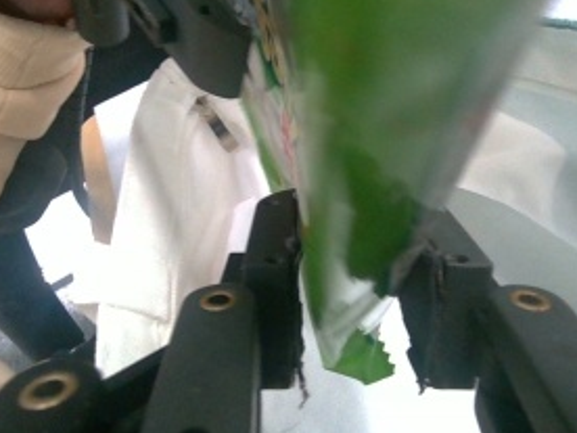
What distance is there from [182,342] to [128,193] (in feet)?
0.477

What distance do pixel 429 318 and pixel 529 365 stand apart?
23 mm

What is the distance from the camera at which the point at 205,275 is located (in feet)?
0.709

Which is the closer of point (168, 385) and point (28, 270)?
point (168, 385)

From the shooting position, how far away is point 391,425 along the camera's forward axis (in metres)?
0.185

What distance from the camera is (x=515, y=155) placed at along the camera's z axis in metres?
0.210

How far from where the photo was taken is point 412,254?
8.6 centimetres

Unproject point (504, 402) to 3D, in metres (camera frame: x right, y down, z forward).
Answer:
(0.030, 0.026, 0.062)

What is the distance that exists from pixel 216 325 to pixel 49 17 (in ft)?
0.687

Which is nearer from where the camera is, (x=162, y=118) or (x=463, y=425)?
(x=463, y=425)

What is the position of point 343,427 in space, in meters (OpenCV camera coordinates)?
(0.023, 0.086, 0.186)

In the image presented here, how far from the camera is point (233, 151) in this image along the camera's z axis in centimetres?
25.9

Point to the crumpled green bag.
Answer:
(358, 256)

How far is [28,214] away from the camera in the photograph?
35.9 cm

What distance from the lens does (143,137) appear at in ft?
0.720

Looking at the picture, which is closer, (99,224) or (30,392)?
(30,392)

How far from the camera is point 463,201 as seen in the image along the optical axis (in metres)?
0.228
